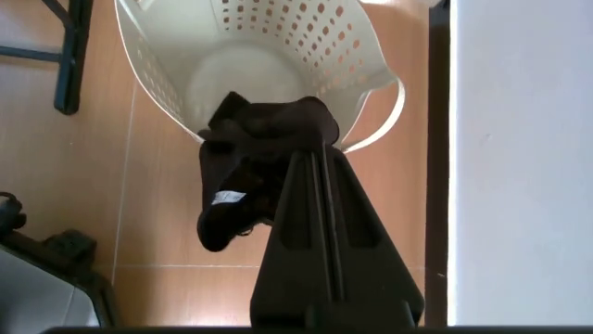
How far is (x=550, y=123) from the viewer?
56.6cm

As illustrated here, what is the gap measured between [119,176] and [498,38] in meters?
0.96

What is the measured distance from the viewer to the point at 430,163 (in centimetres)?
88.2

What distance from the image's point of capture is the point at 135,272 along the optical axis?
2.289 ft

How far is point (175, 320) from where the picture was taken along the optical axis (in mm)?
697

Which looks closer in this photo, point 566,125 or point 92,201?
point 566,125

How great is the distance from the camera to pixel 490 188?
2.249 ft

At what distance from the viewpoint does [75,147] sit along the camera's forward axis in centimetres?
69.6

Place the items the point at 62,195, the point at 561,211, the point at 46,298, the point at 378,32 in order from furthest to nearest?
1. the point at 378,32
2. the point at 62,195
3. the point at 561,211
4. the point at 46,298

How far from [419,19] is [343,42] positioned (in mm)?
484

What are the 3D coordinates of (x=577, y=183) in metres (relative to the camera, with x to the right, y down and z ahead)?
(0.493, 0.029, 0.515)

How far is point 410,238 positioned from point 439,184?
17.7 cm

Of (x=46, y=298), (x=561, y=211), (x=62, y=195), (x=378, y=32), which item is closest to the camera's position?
(x=46, y=298)

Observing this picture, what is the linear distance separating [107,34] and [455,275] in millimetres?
1073

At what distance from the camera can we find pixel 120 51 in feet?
2.41

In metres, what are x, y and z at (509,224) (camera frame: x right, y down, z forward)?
(0.459, 0.123, 0.634)

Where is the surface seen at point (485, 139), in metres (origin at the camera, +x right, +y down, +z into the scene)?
(0.454, -0.065, 0.706)

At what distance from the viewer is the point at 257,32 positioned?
29.26 inches

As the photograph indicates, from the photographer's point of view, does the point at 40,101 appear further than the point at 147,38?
Yes

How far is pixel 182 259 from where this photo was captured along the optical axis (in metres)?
0.72

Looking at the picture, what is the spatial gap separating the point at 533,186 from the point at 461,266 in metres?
0.27

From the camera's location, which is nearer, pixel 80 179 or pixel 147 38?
pixel 147 38

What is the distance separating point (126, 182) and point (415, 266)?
2.607 feet
